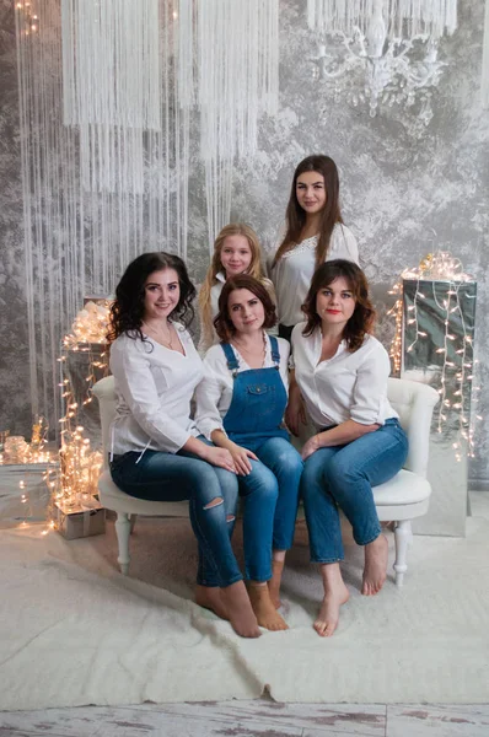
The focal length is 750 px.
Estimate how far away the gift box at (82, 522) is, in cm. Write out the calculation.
Opposite edges: (52, 518), (105, 518)
Physical span ≈ 20.9 cm
Span in pixels = 105 − 52 = 53 px
Depth = focal length × physical span ÷ span in pixels = 750 × 20.9 ÷ 53 = 295.8 cm
